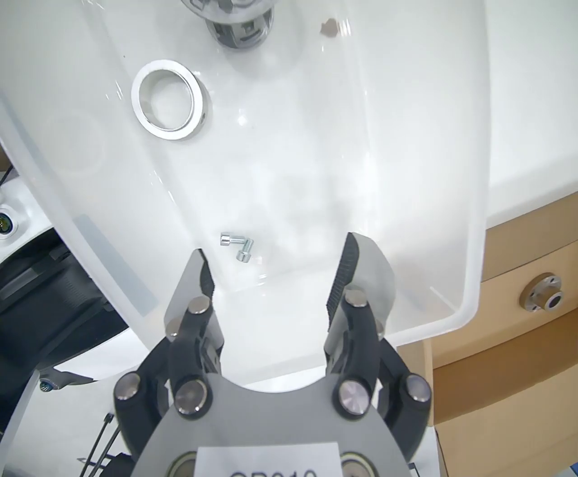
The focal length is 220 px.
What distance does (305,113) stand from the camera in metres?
0.16

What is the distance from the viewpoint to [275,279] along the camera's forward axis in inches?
8.61

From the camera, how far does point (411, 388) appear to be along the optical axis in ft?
0.21

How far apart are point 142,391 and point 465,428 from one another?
14.81 inches

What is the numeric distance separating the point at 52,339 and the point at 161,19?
71.2 centimetres

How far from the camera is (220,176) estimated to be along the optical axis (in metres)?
0.18

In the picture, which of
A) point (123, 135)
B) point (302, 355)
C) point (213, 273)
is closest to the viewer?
point (302, 355)

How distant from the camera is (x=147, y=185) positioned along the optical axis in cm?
17.9

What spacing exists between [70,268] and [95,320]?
0.14 meters

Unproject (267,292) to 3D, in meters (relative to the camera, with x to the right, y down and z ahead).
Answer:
(-0.018, 0.060, 0.219)

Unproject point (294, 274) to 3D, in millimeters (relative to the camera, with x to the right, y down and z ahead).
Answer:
(10, 41, 218)

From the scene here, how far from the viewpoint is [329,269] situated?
216 mm

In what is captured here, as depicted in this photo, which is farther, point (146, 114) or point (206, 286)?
point (146, 114)

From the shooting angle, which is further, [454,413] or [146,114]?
[454,413]

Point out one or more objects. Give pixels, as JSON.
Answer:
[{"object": "metal ring", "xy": [169, 100]}, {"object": "clear bin", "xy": [474, 181]}]

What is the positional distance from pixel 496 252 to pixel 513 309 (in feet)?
0.38

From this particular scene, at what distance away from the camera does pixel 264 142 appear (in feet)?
0.56

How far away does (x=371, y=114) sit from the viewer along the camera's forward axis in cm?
16.3
